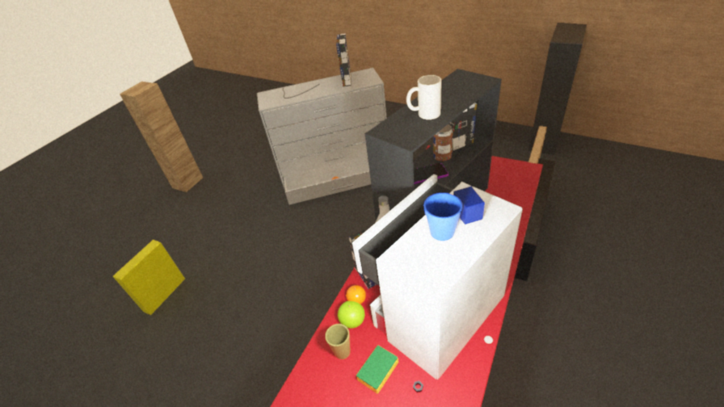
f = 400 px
The camera's distance to the sponge at (377, 369) comes out to 44.1 inches.
The depth of the phone at (428, 171) is 54.8 inches.
The depth of the block at (470, 205) is 38.2 inches.
In the depth comparison of pixel (392, 248) and pixel (347, 311), the closer one is pixel (392, 248).
